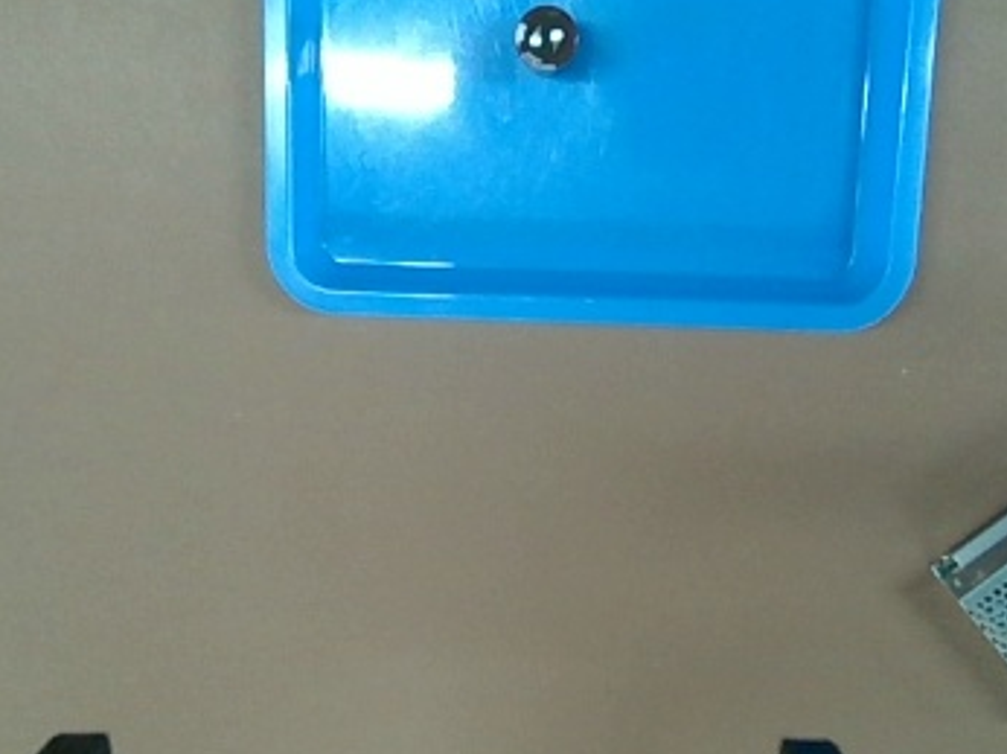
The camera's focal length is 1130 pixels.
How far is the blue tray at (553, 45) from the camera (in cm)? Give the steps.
Real size ≈ 33.0 cm
Endpoints: (265, 36), (928, 58)
Size in pixels = sqrt((928 - 265)^2 + (58 - 36)^2) = 663 px
Distance = focal length * real size / size in pixels = 1130 * 33.0 / 663 = 56.2 cm
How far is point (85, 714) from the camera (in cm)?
67.3
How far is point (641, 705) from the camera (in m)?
0.66
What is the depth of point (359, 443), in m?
0.63
